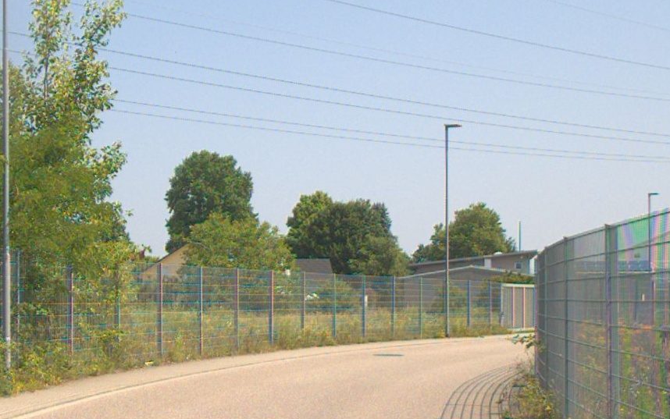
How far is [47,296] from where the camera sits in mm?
21979

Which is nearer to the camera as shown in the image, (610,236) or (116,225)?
(610,236)

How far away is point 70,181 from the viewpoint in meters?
20.0

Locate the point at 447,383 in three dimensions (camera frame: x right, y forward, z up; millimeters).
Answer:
(2016, 22846, -2984)

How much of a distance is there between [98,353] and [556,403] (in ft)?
36.1

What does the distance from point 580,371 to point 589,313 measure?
31.3 inches

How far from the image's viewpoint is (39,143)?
20.1 m

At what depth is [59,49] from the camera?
23.4 meters

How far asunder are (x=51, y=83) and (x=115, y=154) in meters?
2.13

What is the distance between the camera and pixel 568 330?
1370cm

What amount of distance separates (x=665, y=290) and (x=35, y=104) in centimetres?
1637

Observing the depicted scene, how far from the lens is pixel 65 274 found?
22642 millimetres

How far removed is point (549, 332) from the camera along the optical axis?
15961 mm

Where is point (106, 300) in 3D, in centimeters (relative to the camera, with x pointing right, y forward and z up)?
(-435, 2377, -165)

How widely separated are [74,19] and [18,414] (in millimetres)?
9945

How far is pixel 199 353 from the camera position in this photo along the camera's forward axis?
28898mm

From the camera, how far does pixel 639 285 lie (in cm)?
1033

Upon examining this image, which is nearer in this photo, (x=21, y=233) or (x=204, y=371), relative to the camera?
(x=21, y=233)

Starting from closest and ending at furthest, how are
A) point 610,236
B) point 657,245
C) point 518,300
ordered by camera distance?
point 657,245 < point 610,236 < point 518,300

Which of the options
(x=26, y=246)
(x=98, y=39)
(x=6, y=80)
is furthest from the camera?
(x=98, y=39)

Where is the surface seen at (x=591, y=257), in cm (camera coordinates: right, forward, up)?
(243, 1239, -45)

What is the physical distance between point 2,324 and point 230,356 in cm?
1129

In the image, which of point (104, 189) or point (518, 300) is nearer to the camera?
point (104, 189)
